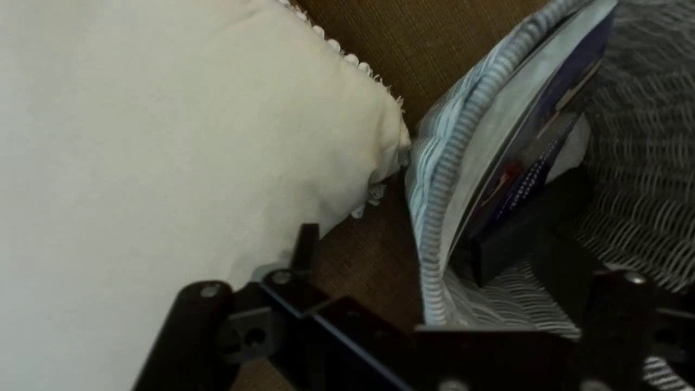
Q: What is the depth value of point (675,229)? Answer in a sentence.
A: The distance from the camera to point (675,229) is 32.7cm.
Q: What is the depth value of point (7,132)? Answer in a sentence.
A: The distance from the camera to point (7,132) is 24.0cm.
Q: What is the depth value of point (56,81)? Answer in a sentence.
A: The distance from the camera to point (56,81) is 23.9cm.
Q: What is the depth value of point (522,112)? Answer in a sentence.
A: The distance from the camera to point (522,112) is 18.7cm.
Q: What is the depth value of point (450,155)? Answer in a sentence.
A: The distance from the camera to point (450,155) is 16.4cm.
